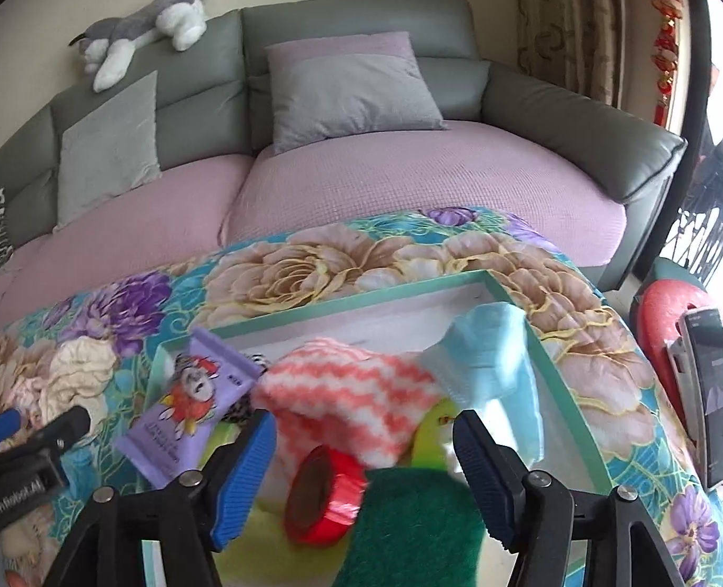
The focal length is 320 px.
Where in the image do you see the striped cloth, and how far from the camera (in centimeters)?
(350,394), 16.4 centimeters

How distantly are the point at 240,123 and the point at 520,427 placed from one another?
0.986m

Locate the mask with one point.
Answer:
(488, 362)

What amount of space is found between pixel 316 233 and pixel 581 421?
343 millimetres

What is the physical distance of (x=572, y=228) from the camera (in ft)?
1.656

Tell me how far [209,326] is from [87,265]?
38.6 cm

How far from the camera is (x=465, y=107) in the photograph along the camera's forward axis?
863mm

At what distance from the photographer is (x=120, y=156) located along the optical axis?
640mm

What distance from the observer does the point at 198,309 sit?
31.0 cm

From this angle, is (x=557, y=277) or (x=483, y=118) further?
(x=483, y=118)

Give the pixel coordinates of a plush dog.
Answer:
(144, 20)

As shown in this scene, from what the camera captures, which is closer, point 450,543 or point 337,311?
point 450,543

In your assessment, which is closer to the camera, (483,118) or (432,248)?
(432,248)

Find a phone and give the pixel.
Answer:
(713, 388)

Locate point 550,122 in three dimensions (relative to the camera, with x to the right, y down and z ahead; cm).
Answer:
(48.8, -46.3, 65.8)

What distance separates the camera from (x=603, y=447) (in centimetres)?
15.4

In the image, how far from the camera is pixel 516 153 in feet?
1.909

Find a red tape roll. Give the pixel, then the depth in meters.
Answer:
(324, 493), 0.129 meters

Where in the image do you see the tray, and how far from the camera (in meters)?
[355, 302], 0.257 meters

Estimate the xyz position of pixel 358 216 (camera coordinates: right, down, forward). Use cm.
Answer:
(-0.4, -10.8, 45.0)

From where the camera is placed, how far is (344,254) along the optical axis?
1.156 ft

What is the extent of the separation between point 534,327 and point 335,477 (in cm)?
20.0

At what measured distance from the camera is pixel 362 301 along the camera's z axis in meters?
0.258
